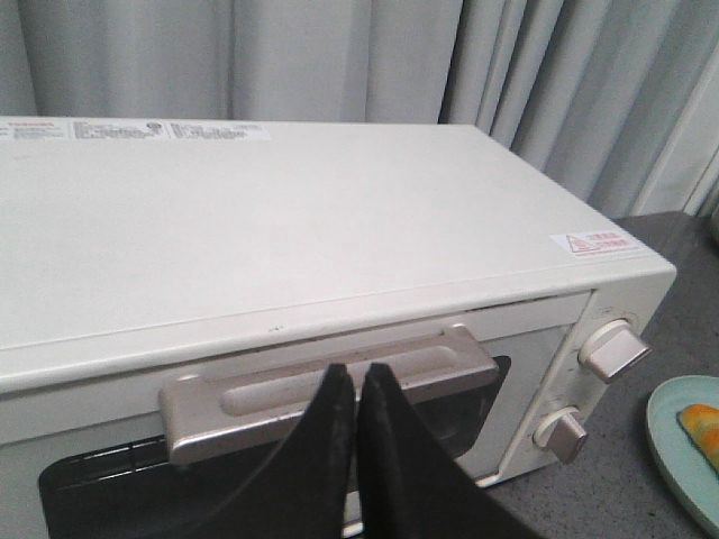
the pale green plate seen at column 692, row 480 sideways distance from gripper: right: 25.8 centimeters
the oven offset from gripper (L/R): left: 6.8 centimeters
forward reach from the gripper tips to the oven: 11.9 centimeters
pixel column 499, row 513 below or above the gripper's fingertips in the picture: below
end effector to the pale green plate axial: 23.7 centimeters
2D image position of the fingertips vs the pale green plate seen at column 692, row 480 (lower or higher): higher
